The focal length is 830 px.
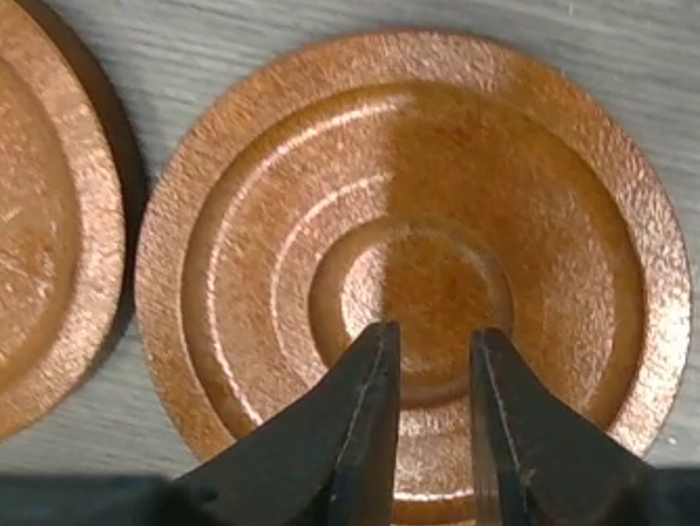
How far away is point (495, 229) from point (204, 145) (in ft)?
0.189

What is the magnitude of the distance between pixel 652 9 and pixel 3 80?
0.413 feet

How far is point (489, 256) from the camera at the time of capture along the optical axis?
0.158 m

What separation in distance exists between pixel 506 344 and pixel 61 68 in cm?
10.0

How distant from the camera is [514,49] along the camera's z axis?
15.4 cm

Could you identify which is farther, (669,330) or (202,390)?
(202,390)

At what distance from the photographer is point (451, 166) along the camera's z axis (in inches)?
6.07

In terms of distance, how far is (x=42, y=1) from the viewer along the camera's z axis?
17.1 cm

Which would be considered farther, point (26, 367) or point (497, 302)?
point (26, 367)

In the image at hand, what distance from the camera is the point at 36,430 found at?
0.197m

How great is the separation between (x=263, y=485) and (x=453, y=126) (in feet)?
0.299

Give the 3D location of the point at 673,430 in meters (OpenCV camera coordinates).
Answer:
(0.068, 0.035, 0.166)

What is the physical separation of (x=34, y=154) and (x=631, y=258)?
0.119m

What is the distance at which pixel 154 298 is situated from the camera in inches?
6.71

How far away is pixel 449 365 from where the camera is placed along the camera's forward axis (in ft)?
0.544

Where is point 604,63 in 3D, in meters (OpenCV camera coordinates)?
(0.048, -0.038, 0.151)

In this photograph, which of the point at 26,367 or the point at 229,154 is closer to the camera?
the point at 229,154

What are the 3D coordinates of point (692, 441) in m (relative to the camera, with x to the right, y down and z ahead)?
(0.072, 0.037, 0.166)

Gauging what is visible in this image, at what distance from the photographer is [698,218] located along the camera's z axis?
0.155m

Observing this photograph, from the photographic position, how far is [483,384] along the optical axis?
0.367 ft

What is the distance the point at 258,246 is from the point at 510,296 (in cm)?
5.1
